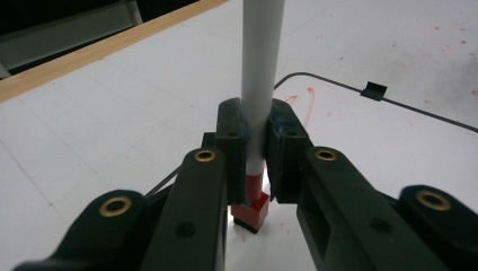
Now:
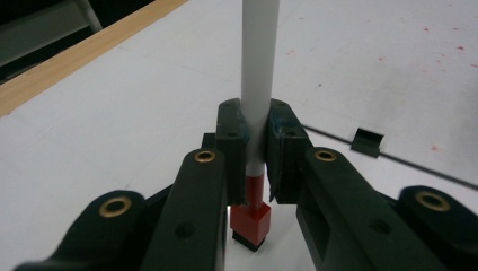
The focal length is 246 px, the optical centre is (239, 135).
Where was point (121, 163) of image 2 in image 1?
[186, 92]
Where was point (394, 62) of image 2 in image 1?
[404, 48]
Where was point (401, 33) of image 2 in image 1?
[415, 29]
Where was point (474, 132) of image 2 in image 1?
[460, 94]
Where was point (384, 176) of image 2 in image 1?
[384, 112]
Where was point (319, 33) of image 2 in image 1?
[345, 25]
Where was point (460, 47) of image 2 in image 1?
[463, 42]
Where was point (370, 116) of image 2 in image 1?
[379, 79]
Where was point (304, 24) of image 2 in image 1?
[333, 19]
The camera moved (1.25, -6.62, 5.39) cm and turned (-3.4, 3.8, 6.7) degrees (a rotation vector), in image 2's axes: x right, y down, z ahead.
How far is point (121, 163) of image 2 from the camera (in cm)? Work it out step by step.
Same point in image 1: (186, 92)
Lens distortion: small
With the camera's turn undone = (186, 92) rotated by (3.4, -3.8, -6.7) degrees = (162, 84)
Parallax in y = 84 - 163 = -79 px
Pixels from centre = 84 - 135 = -51 px
Depth = (focal length · move down - pixels from centre · move ahead) / parallax = (246 · (-6.62) - (-51) · 5.39) / (-79) = (-1628.52 - (-274.89)) / (-79) = -1353.63 / (-79) = 17.1 cm
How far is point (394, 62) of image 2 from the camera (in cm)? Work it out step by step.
Same point in image 1: (404, 48)
Lens distortion: small
With the camera's turn undone = (404, 48) rotated by (3.4, -3.8, -6.7) degrees = (373, 17)
Parallax in y = 17 - 62 = -45 px
Pixels from centre = 17 - 135 = -118 px
Depth = (focal length · move down - pixels from centre · move ahead) / parallax = (246 · (-6.62) - (-118) · 5.39) / (-45) = (-1628.52 - (-636.02)) / (-45) = -992.5 / (-45) = 22.1 cm
